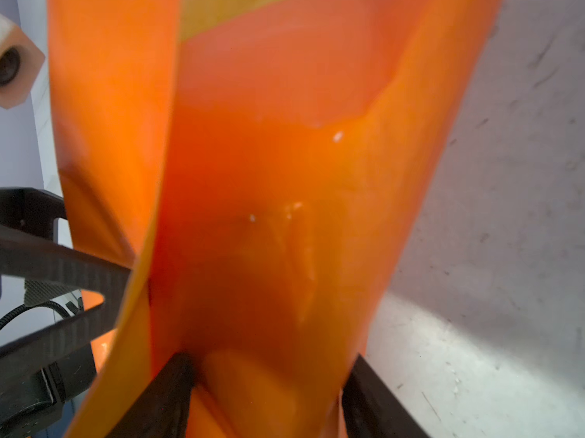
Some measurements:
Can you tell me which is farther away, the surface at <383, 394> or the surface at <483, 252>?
The surface at <483, 252>.
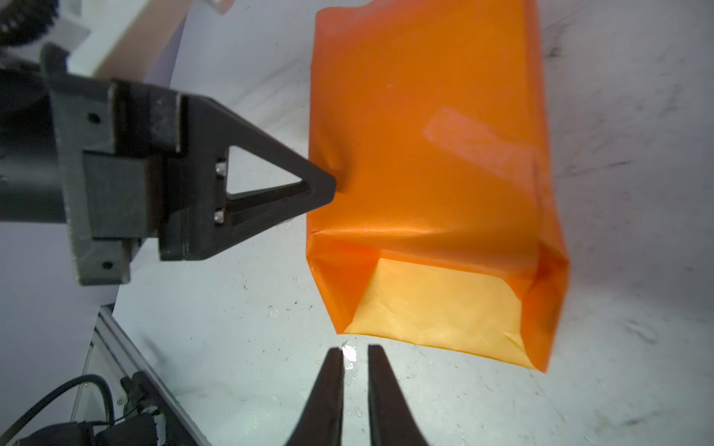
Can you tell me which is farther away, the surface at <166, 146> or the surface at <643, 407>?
The surface at <643, 407>.
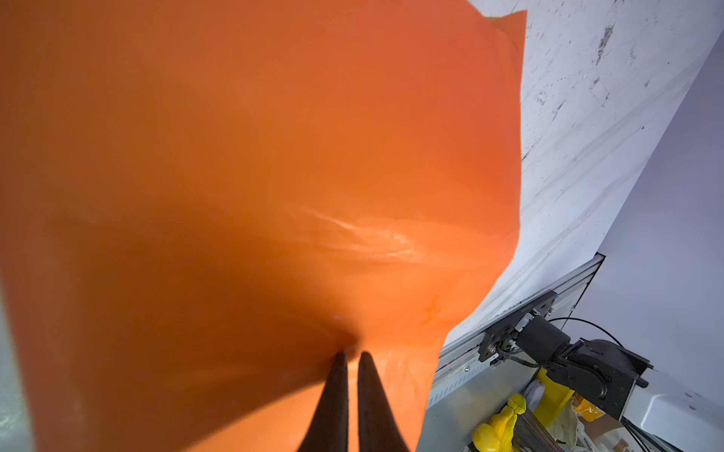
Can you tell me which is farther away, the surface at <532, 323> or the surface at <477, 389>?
The surface at <477, 389>.
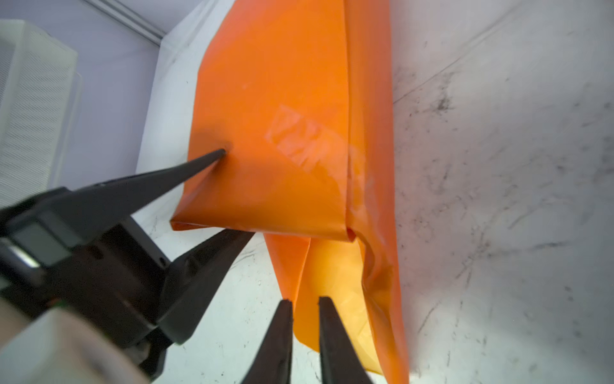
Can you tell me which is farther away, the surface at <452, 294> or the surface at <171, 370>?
The surface at <171, 370>.
